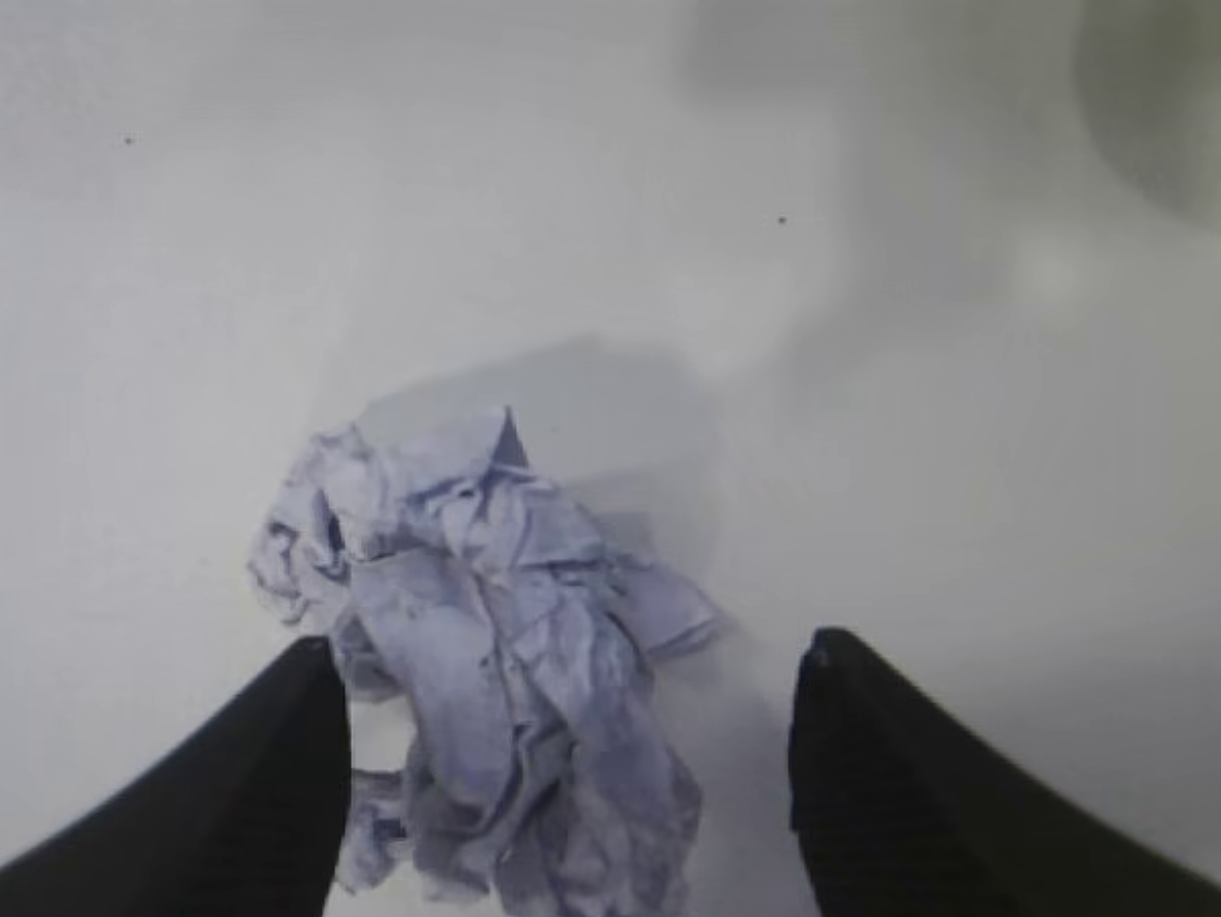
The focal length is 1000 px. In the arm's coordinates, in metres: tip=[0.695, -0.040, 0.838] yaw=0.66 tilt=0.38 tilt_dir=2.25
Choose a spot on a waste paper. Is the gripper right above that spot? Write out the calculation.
Waste paper: pixel (491, 685)
Where the gripper would land: (561, 661)
Gap right in the image: about -0.008 m
Gap up in the image: about -0.001 m
Image right, in the arm's axes = (cos(yaw), sin(yaw)) = (cos(0.66), sin(0.66)) = (0.790, 0.613)
Image up, in the arm's axes = (-sin(yaw), cos(yaw)) = (-0.613, 0.790)
Move = gap right * image right + gap up * image up = -0.008 * (0.790, 0.613) + (-0.001) * (-0.613, 0.790) = (-0.006, -0.006) m
Target = tip + move = (0.695, -0.040) + (-0.006, -0.006) = (0.689, -0.046) m
Length of the move = sqrt((-0.006)^2 + (-0.006)^2) = 0.008 m
Lined up (within 0.02 m)? 0.008 < 0.02, so yes
